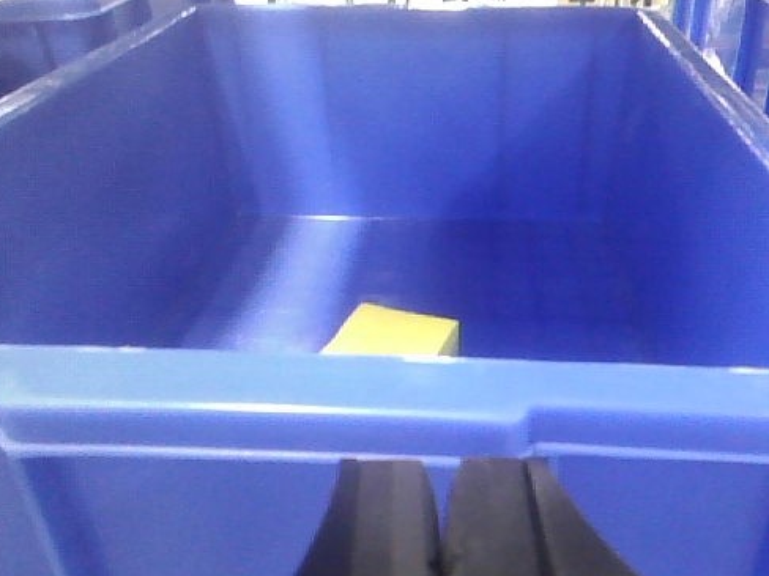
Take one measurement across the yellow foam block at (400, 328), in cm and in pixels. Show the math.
Real span ≈ 6.4 cm
Endpoints: (340, 327), (461, 330)
Span in the image = sqrt((461 - 340)^2 + (330 - 327)^2) = 121 px
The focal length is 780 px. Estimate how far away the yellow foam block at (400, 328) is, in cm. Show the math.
Distance from the camera = focal length * real span / span in the image = 780 * 6.4 / 121 = 41.3 cm
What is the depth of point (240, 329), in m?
0.50
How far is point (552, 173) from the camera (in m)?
0.63
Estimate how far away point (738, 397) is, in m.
0.18
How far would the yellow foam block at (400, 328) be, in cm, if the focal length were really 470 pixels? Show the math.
Distance from the camera = focal length * real span / span in the image = 470 * 6.4 / 121 = 24.9 cm
